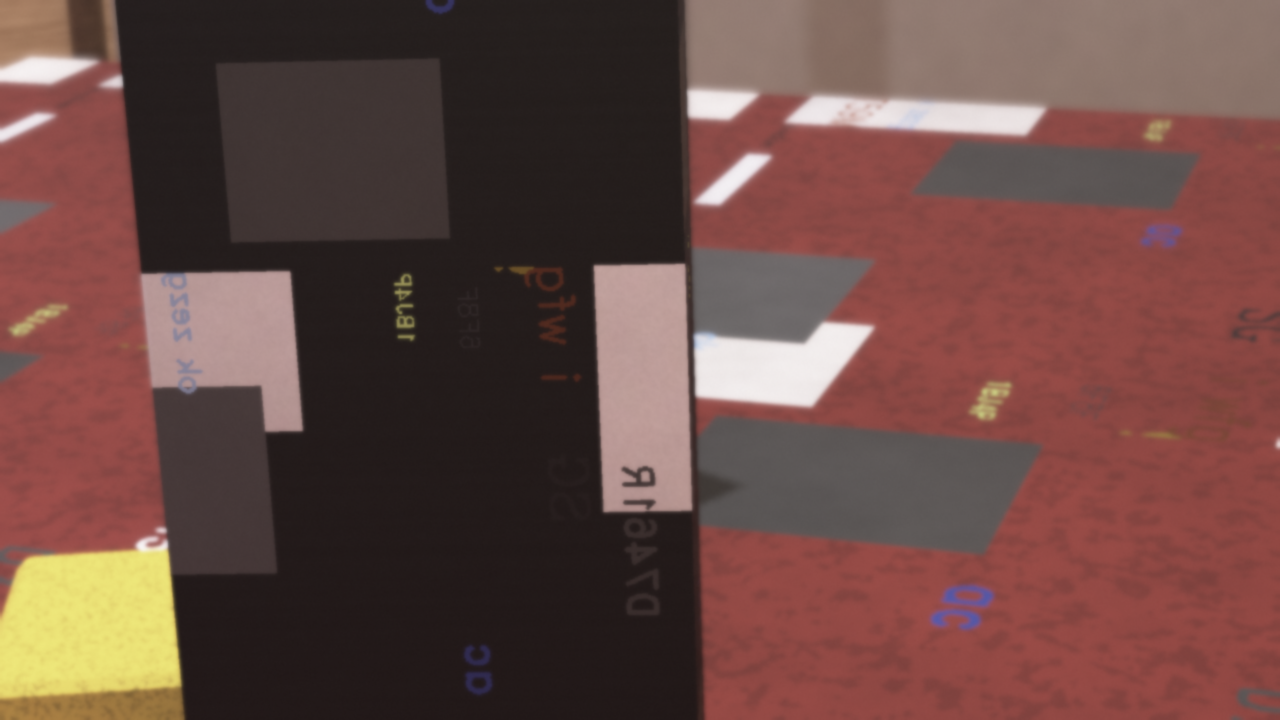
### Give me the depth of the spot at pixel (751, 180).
about 948 mm

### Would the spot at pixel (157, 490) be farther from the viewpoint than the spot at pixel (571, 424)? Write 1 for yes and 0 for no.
1

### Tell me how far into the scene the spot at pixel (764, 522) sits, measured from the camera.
about 657 mm

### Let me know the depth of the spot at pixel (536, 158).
about 412 mm

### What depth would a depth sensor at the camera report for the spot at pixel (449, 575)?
about 436 mm

